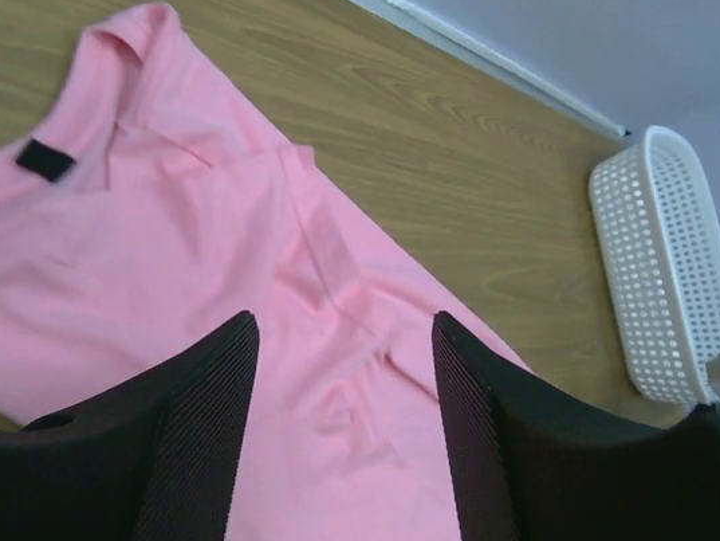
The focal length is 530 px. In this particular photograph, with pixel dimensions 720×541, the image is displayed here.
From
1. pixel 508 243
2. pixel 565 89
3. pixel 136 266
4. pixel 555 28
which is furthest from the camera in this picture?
pixel 565 89

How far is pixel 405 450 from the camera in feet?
1.216

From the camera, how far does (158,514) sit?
0.081 meters

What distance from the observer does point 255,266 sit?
12.34 inches

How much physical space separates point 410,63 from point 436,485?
0.356 m

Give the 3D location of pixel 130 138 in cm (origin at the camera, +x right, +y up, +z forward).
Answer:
(-12.4, 7.1, 28.3)

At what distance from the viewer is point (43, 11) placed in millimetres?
267

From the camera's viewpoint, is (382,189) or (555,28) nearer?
(382,189)

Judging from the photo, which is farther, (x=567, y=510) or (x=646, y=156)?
(x=646, y=156)

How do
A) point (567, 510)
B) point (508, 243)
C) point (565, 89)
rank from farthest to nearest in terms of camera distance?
1. point (565, 89)
2. point (508, 243)
3. point (567, 510)

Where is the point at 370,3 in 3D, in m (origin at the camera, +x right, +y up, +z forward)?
(0.010, 0.241, 0.467)

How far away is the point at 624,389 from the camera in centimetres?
62.4

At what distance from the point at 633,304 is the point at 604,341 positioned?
0.058 metres

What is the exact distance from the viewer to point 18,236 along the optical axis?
23.6 cm

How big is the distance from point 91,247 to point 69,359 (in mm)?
54

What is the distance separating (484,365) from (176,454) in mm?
58

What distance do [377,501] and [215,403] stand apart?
27.0 cm

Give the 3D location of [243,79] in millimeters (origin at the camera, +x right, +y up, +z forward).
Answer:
(-77, 126, 343)

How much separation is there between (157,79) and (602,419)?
0.996ft

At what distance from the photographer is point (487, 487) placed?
0.291 feet

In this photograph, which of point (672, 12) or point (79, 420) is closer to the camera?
point (79, 420)

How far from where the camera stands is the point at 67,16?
0.275m

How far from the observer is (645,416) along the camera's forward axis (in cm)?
64.8
